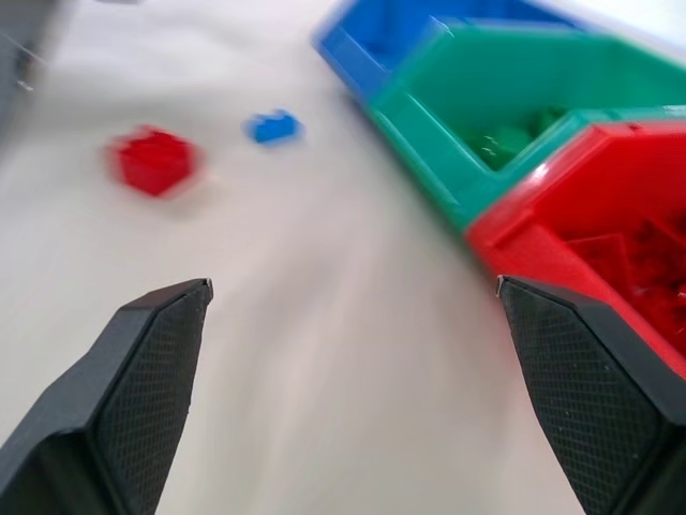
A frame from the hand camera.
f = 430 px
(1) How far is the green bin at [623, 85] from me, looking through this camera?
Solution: 277 mm
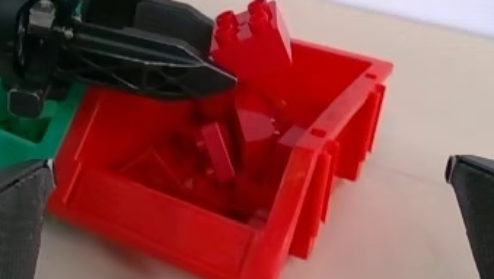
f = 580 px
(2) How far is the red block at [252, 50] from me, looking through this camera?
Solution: 252 mm
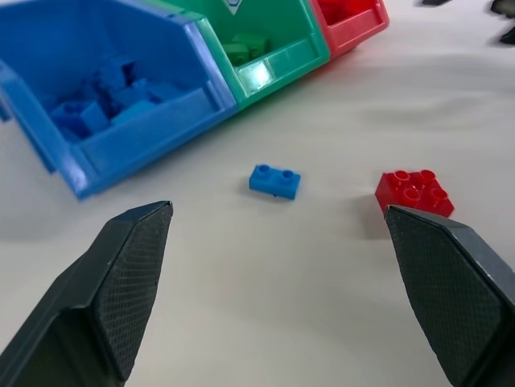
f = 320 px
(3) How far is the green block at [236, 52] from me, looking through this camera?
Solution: 297 mm
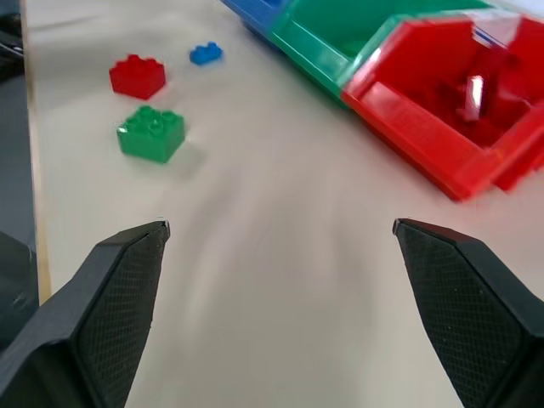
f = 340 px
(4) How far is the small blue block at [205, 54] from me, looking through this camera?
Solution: 320 mm
